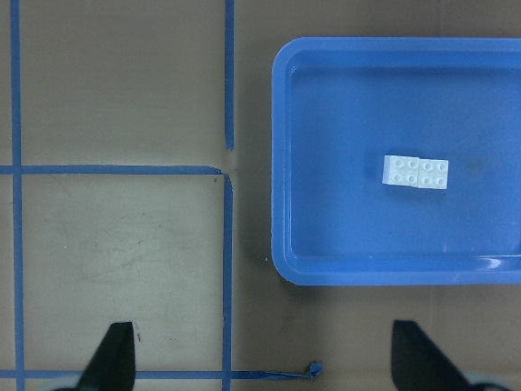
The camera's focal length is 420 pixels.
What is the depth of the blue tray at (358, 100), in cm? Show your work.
Actual size ≈ 26.2 cm
Opposite edges: (396, 38), (396, 284)
Size in pixels = 284 - 38 = 246 px
Distance from the camera = focal length × actual size / size in pixels = 420 × 26.2 / 246 = 44.7 cm
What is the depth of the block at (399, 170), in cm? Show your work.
Actual size ≈ 3.6 cm
Opposite edges: (384, 169), (418, 172)
Size in pixels = √((418 - 384)² + (172 - 169)²) = 34 px
Distance from the camera = focal length × actual size / size in pixels = 420 × 3.6 / 34 = 44.5 cm
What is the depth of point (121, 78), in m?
0.475
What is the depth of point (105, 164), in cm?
47.9
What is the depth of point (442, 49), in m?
0.442
